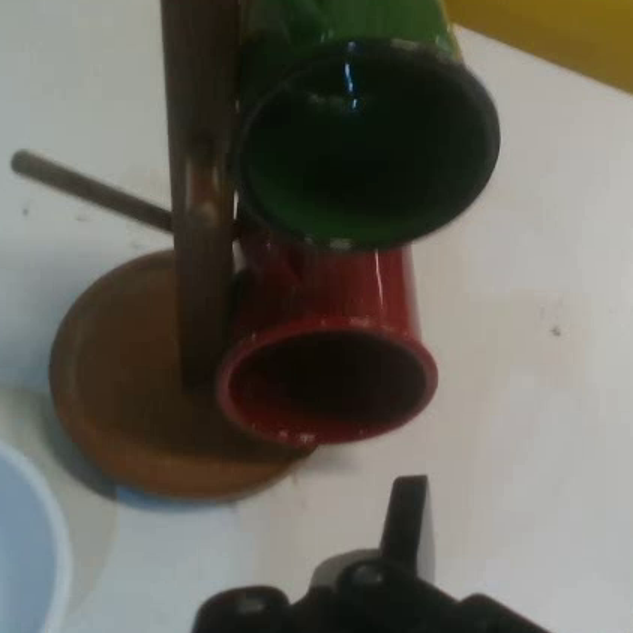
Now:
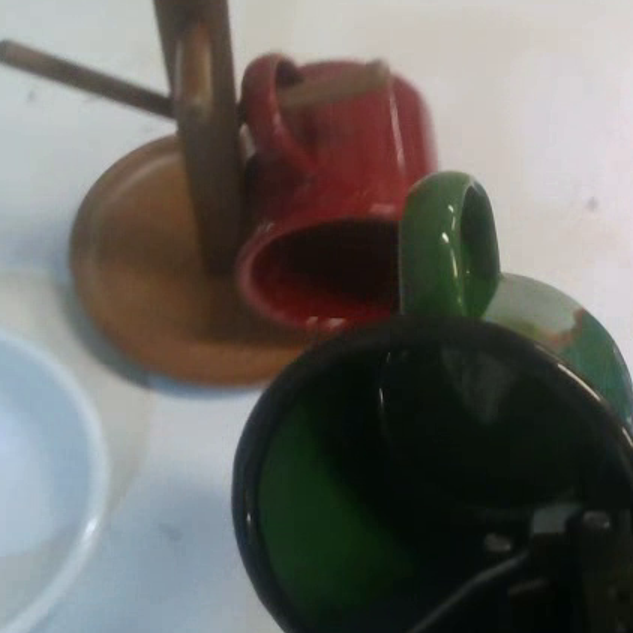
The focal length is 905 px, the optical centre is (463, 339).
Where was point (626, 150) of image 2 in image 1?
[589, 284]
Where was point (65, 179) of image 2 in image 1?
[48, 291]
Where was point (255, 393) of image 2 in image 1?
[222, 509]
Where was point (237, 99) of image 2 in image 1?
[234, 217]
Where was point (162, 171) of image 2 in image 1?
[149, 285]
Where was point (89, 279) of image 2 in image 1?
[65, 388]
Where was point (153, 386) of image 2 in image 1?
[119, 498]
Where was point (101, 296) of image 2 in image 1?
[76, 404]
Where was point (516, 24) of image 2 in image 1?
hidden
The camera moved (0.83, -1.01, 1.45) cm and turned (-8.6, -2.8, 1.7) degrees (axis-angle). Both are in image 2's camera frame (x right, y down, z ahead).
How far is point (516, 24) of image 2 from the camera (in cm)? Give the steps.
In image 1: hidden, so can't triangulate
Depth by eye ~ 58.2 cm
